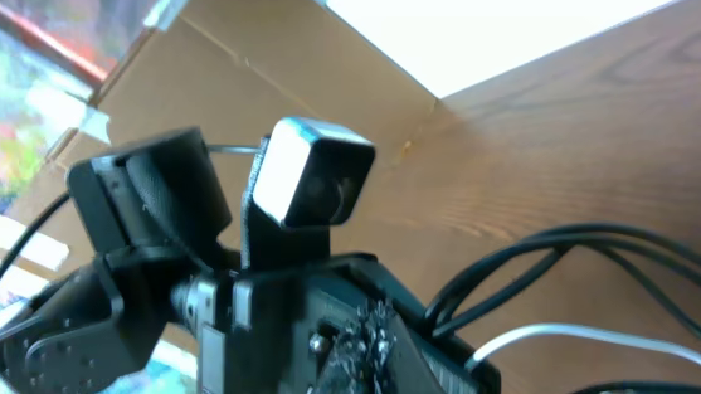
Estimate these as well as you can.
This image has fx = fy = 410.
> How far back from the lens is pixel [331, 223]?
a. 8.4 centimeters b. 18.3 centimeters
b. 18.3 centimeters
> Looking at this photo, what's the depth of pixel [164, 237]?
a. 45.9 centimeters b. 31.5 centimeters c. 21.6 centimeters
c. 21.6 centimeters
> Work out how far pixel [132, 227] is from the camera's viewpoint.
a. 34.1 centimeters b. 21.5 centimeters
b. 21.5 centimeters
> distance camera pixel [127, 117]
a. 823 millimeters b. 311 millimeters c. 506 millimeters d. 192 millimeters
a. 823 millimeters
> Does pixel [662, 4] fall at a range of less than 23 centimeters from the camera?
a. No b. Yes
a. No
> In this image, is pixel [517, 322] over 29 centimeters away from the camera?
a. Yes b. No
a. Yes
